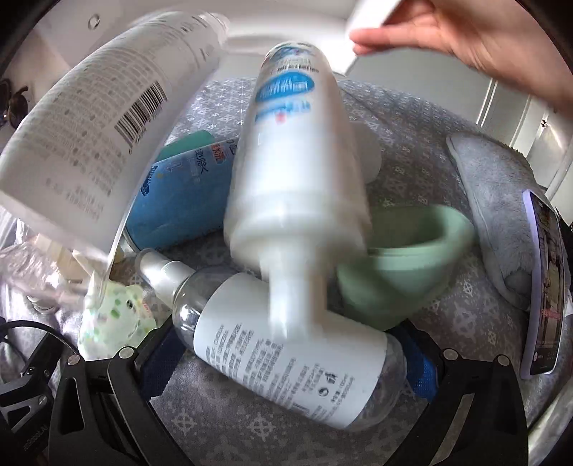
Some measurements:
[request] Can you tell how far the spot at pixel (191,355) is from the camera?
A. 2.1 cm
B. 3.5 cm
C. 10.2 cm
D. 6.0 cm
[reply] C. 10.2 cm
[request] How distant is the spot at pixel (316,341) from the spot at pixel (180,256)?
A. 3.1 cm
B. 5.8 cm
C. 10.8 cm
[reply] C. 10.8 cm
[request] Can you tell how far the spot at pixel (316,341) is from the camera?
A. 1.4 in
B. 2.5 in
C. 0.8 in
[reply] B. 2.5 in
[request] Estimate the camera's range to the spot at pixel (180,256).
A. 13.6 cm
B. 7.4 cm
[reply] A. 13.6 cm
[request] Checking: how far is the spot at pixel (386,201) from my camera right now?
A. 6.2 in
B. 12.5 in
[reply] A. 6.2 in
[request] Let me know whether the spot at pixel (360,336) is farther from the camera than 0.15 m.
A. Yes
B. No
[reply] B. No
